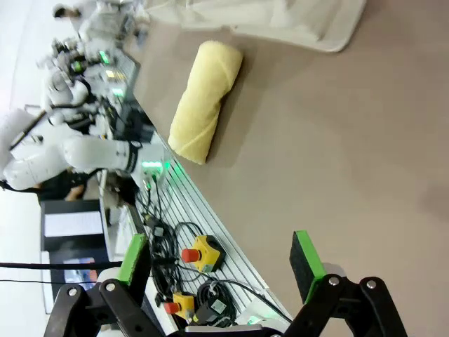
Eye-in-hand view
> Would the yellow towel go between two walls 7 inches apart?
yep
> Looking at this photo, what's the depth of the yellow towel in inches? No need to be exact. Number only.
16
